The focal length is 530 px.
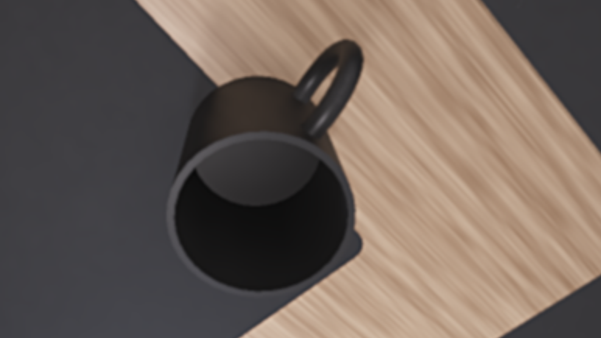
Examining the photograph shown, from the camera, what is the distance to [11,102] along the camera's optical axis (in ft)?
0.882

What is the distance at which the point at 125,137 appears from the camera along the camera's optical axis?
28.4cm

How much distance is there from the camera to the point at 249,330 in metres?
0.346

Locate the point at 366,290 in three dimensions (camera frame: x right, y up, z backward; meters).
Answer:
(0.041, -0.077, -0.342)

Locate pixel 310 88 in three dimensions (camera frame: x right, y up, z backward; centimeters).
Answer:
(0.4, 3.8, -25.8)

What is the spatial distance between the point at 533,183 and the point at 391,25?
0.125 meters

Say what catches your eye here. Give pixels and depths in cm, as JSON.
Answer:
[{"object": "mug", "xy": [265, 187], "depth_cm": 30.0}]

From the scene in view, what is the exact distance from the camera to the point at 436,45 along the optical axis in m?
0.283

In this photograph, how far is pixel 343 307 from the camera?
13.61 inches

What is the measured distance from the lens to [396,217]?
12.67 inches

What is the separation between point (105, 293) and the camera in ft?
1.063

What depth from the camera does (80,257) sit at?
0.312 m
